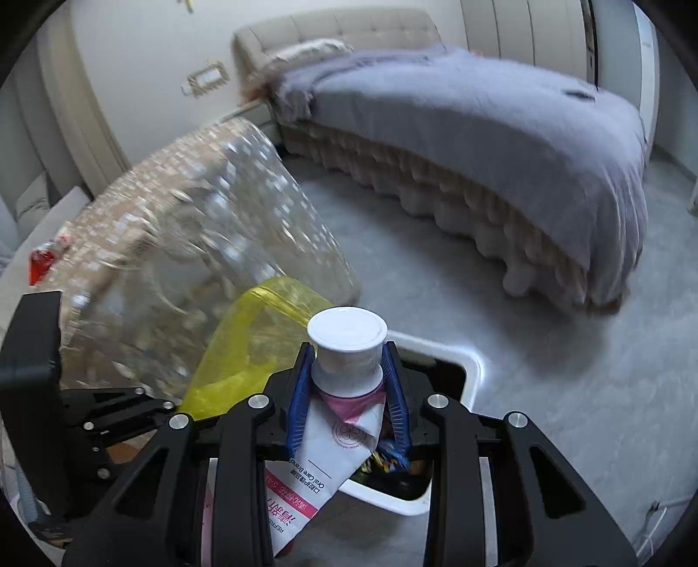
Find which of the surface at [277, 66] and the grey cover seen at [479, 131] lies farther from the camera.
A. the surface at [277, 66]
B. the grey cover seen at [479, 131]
A. the surface at [277, 66]
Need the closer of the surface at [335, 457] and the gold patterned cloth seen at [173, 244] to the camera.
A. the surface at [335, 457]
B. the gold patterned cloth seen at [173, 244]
A. the surface at [335, 457]
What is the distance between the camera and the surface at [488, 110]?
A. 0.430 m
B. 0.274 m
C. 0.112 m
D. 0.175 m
A. 0.430 m
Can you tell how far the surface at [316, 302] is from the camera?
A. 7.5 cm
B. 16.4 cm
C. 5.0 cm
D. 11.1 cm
B. 16.4 cm
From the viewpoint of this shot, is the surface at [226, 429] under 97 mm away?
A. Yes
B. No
A. Yes
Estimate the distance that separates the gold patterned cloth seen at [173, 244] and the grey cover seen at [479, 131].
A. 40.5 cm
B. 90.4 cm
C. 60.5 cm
C. 60.5 cm
